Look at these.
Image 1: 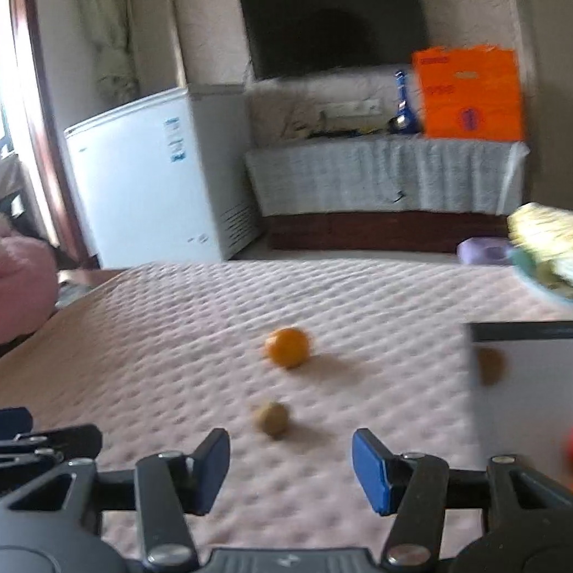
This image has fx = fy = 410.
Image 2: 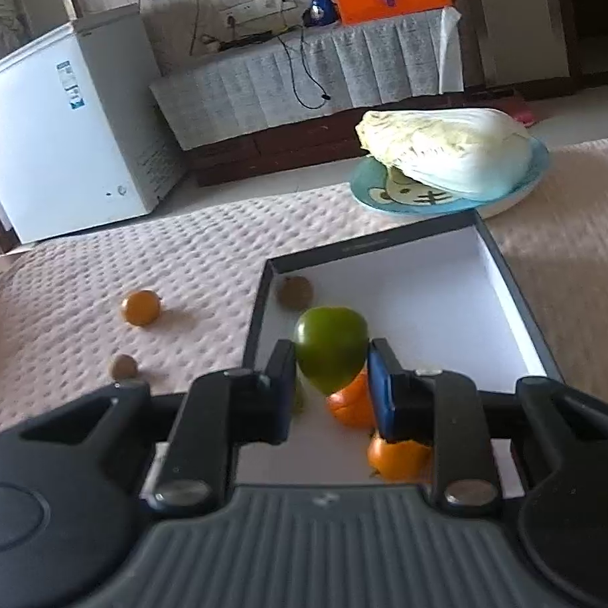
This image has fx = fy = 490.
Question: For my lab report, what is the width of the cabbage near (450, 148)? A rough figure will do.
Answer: 8 cm

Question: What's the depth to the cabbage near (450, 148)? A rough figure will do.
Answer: 43 cm

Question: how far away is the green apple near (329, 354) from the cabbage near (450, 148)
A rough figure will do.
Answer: 33 cm

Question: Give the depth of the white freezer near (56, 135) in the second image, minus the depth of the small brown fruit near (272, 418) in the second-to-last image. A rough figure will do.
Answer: 151 cm

